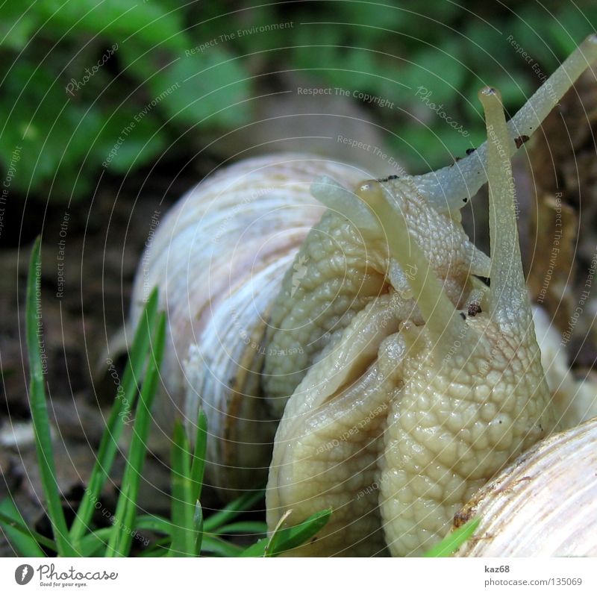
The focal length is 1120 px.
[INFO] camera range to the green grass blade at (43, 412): 0.117m
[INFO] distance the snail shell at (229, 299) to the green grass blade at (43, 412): 0.026m
